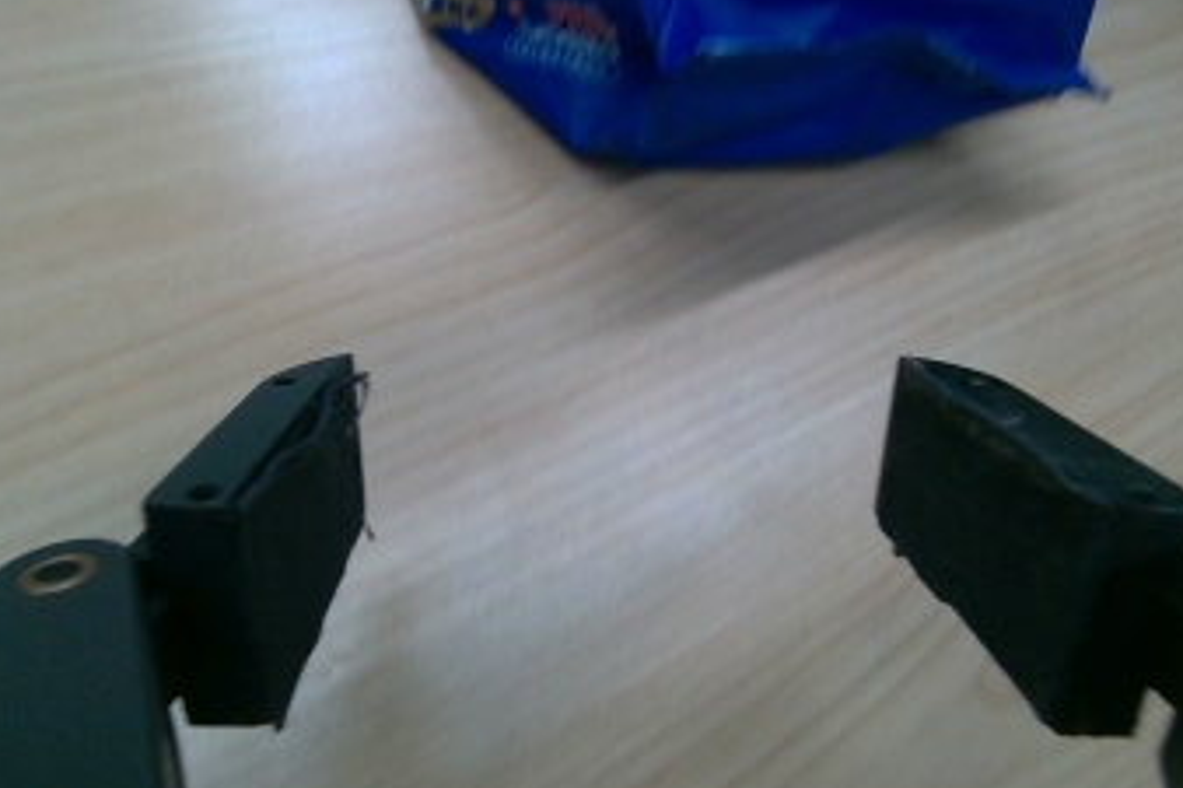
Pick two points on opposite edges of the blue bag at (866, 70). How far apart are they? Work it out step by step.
Actual span ≈ 13.9 cm
Endpoints: (484, 70), (1086, 70)
Span in the image = 1086 - 484 = 602 px
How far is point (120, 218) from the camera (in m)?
0.163
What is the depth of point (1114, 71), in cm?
21.9
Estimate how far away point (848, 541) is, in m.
0.135
